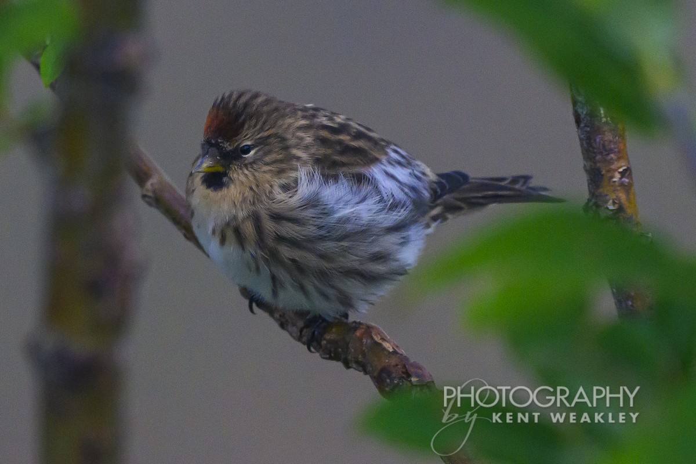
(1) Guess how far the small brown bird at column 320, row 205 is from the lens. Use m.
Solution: ~0.337 m.
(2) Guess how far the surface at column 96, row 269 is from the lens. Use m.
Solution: ~0.147 m.
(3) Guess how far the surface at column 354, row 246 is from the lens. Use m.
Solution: ~0.340 m.
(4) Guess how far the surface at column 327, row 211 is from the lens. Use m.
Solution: ~0.337 m.
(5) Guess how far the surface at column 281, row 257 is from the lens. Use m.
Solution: ~0.332 m.
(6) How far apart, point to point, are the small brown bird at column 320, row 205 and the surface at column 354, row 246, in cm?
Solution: ~1.6 cm.
